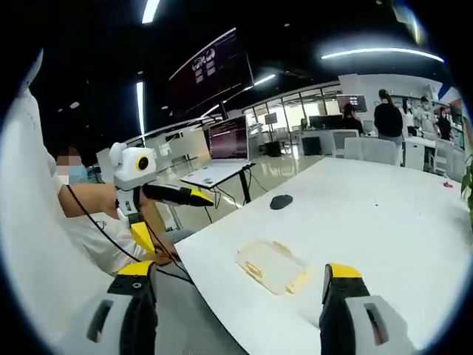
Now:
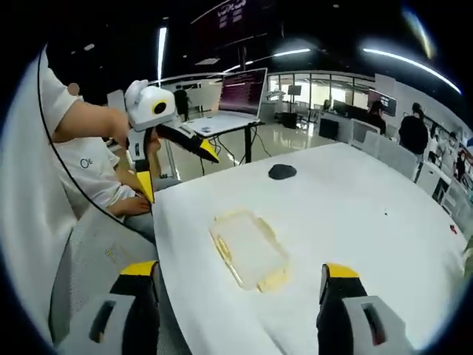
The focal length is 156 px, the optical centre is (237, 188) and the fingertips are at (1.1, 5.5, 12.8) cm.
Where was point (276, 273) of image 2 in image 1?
[299, 277]
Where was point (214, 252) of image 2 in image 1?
[246, 276]
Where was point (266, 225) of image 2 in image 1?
[281, 246]
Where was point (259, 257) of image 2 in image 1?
[282, 269]
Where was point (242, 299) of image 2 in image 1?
[277, 301]
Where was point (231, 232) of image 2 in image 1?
[255, 257]
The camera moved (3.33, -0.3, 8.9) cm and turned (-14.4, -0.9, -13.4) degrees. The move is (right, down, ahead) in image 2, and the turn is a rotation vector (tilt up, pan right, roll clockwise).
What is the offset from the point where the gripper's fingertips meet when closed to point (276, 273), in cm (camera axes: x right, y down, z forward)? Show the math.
In image 1: (299, 277)
Lens distortion: too large to triangulate
Depth by eye ≈ 24.2 cm
Right of the camera ≈ 7.0 cm
Down from the camera ≈ 15.0 cm
Offset = (right, down, depth) − fingertips = (7.0, 15.0, 24.2) − (1.1, 5.5, 12.8) = (5.9, 9.5, 11.4) cm
If I closed now, would that point be between the fingertips? no
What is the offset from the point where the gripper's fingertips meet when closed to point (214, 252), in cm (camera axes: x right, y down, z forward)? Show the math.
In image 1: (246, 276)
Lens distortion: too large to triangulate
Depth by eye ≈ 28.7 cm
Right of the camera ≈ -4.5 cm
Down from the camera ≈ 12.5 cm
Offset = (right, down, depth) − fingertips = (-4.5, 12.5, 28.7) − (1.1, 5.5, 12.8) = (-5.6, 7.0, 15.9) cm
If I closed now, would that point be between the fingertips? no
